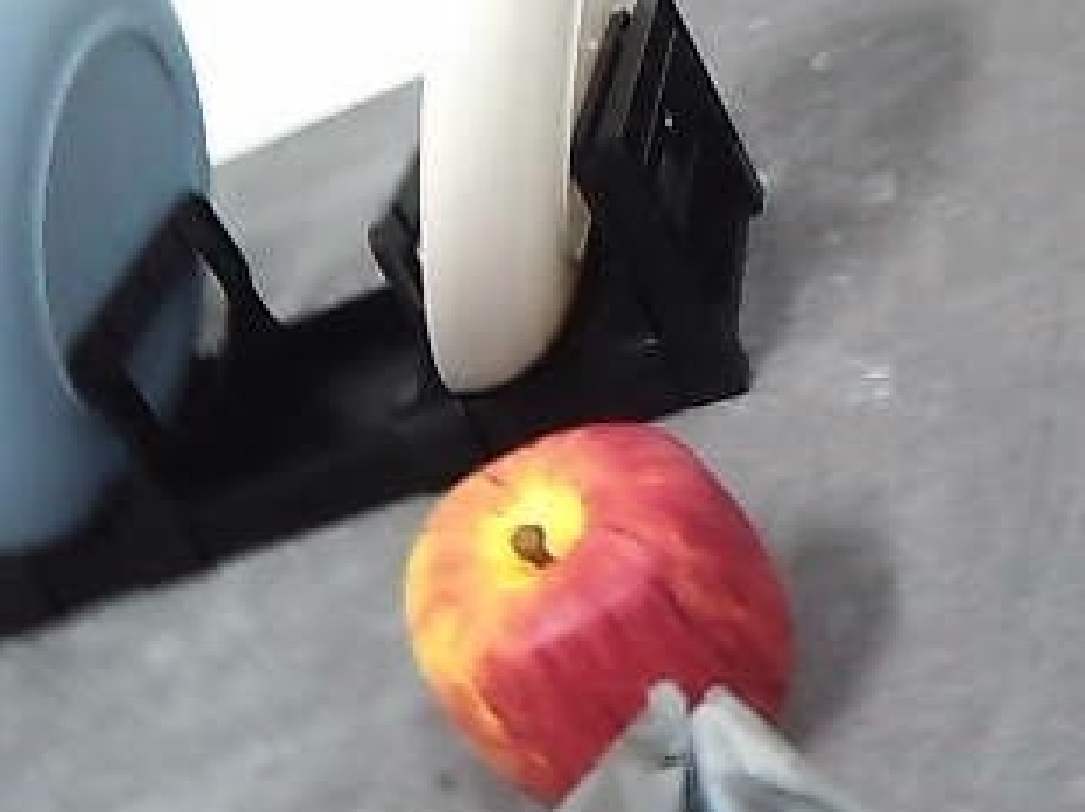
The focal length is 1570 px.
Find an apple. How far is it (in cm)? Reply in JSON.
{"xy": [589, 568], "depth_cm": 28.0}
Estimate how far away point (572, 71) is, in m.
0.371
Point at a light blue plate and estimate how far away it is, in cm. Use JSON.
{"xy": [29, 131], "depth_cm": 40.7}
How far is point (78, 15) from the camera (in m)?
0.431
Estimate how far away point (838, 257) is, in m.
0.462
